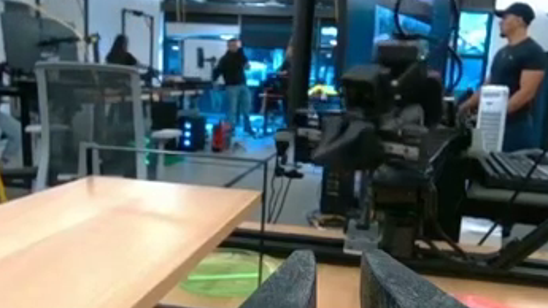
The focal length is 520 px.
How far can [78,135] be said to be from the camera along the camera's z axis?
254.8cm

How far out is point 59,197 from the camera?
1.607 ft

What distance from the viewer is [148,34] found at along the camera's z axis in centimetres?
524.7

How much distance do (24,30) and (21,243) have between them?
408.2 centimetres

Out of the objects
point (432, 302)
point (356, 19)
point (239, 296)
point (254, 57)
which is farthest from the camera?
point (254, 57)

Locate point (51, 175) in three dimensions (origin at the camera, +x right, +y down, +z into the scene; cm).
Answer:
(-108.0, 10.8, 253.6)

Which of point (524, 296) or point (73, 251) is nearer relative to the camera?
point (73, 251)

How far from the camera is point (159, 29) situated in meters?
5.29

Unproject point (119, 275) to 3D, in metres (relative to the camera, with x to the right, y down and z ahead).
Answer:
(-0.092, 0.073, 0.306)

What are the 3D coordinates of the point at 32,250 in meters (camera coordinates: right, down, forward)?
(-0.161, 0.064, 0.343)

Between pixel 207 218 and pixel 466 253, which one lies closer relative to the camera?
pixel 207 218

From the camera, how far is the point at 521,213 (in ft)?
3.34

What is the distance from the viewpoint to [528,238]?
74.1cm

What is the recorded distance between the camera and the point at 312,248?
79.4cm

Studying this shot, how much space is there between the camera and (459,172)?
1.06 meters

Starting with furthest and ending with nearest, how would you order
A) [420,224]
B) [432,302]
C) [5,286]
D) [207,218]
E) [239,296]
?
[420,224] → [239,296] → [207,218] → [5,286] → [432,302]

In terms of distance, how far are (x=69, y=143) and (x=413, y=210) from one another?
2.17 meters

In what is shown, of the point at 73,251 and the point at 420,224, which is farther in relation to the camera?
the point at 420,224

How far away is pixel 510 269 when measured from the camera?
0.74 metres

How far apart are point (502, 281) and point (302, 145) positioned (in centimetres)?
55.4

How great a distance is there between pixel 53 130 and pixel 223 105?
2.47 metres

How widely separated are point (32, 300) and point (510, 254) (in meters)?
0.68

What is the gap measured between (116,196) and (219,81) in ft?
14.83
